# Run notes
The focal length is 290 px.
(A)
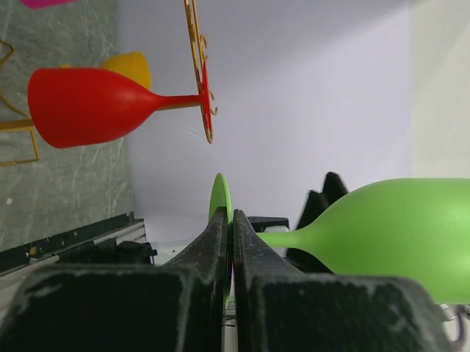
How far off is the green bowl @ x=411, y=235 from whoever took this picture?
14.9 cm
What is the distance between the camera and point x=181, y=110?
88.8 cm
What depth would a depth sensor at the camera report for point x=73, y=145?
30.3 cm
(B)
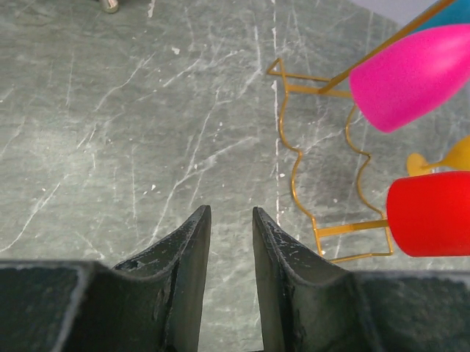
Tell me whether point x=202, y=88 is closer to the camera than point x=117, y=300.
no
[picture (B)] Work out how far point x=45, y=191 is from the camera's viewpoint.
33.2 cm
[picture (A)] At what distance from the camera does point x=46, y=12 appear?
56.0 cm
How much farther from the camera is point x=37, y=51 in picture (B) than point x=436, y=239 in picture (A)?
21.8 cm
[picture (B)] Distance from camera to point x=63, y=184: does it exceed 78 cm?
no
